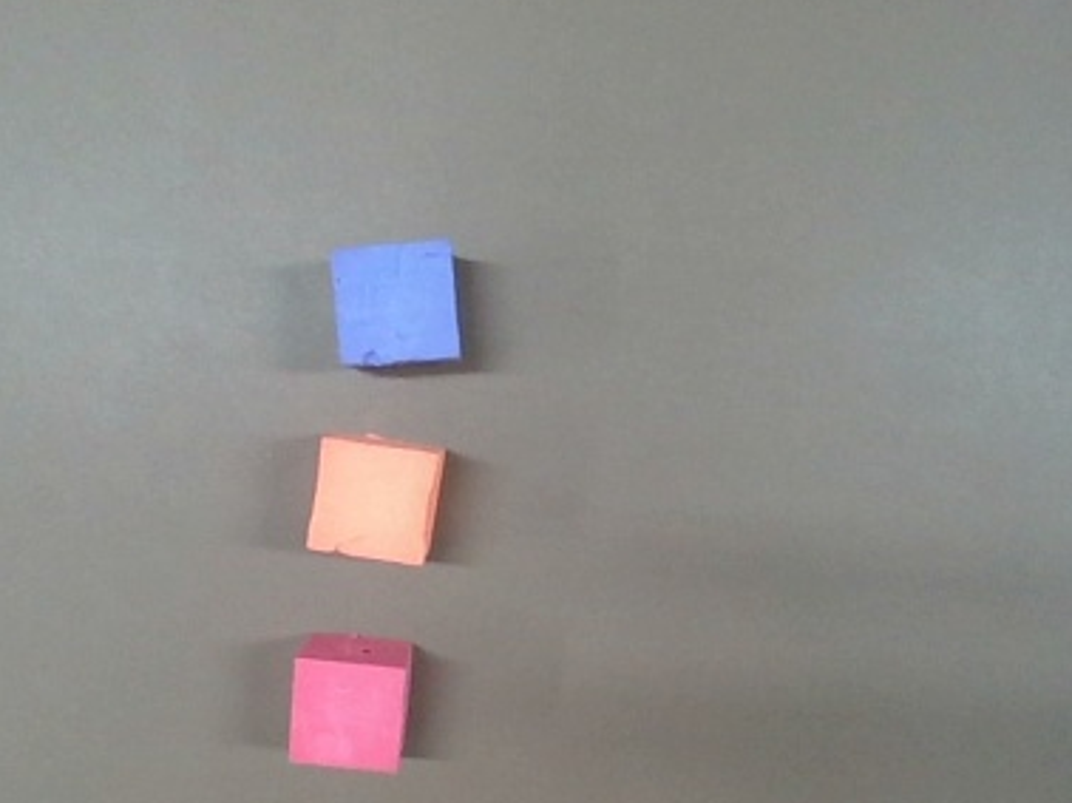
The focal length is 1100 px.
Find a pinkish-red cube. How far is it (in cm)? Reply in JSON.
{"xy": [350, 705], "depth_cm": 59.3}
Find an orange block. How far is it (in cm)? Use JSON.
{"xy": [378, 497], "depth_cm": 57.4}
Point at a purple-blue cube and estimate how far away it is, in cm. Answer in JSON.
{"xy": [398, 302], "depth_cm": 56.0}
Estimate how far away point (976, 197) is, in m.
0.60
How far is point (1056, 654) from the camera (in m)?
0.64
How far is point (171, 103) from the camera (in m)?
0.60
